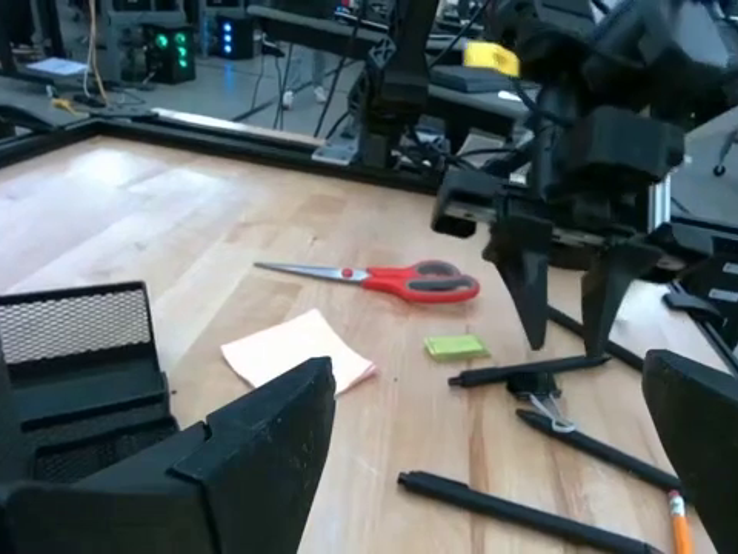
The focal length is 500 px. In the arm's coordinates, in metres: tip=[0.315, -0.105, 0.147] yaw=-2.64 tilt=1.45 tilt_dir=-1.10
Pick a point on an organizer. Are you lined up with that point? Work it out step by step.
Organizer: pixel (83, 325)
Spot straight below the gripper: below the image
Offset right in the image ≈ -0.192 m
Offset up in the image ≈ 0.151 m
Image right, in the arm's axes = (cos(yaw), sin(yaw)) = (cos(-2.64), sin(-2.64)) = (-0.877, -0.481)
Image up, in the arm's axes = (-sin(yaw), cos(yaw)) = (0.481, -0.877)
Move = offset right × image right + offset up × image up = -0.192 × (-0.877, -0.481) + 0.151 × (0.481, -0.877) = (0.241, -0.040) m
Goal = tip + move = (0.315, -0.105) + (0.241, -0.040) = (0.556, -0.145) m
Distance to move = √(0.241² + (-0.040)²) = 0.244 m
Lined up (within 0.02 m)? 0.244 ≥ 0.02, so no
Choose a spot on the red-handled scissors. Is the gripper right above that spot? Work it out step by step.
Red-handled scissors: pixel (431, 282)
Spot straight below the gripper: below the image
Offset right in the image ≈ 0.010 m
Offset up in the image ≈ 0.300 m
Image right, in the arm's axes = (cos(yaw), sin(yaw)) = (cos(-2.64), sin(-2.64)) = (-0.877, -0.481)
Image up, in the arm's axes = (-sin(yaw), cos(yaw)) = (0.481, -0.877)
Move = offset right × image right + offset up × image up = 0.010 × (-0.877, -0.481) + 0.300 × (0.481, -0.877) = (0.136, -0.268) m
Goal = tip + move = (0.315, -0.105) + (0.136, -0.268) = (0.451, -0.373) m
Distance to move = √(0.136² + (-0.268)²) = 0.301 m
Lined up (within 0.02 m)? 0.301 ≥ 0.02, so no
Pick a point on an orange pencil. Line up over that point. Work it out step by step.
Orange pencil: pixel (677, 507)
Spot straight below the gripper: below the image
Offset right in the image ≈ 0.157 m
Offset up in the image ≈ 0.101 m
Image right, in the arm's axes = (cos(yaw), sin(yaw)) = (cos(-2.64), sin(-2.64)) = (-0.877, -0.481)
Image up, in the arm's axes = (-sin(yaw), cos(yaw)) = (0.481, -0.877)
Move = offset right × image right + offset up × image up = 0.157 × (-0.877, -0.481) + 0.101 × (0.481, -0.877) = (-0.089, -0.164) m
Goal = tip + move = (0.315, -0.105) + (-0.089, -0.164) = (0.226, -0.269) m
Distance to move = √((-0.089)² + (-0.164)²) = 0.187 m
Lined up before moving (within 0.02 m)? 0.187 ≥ 0.02, so no
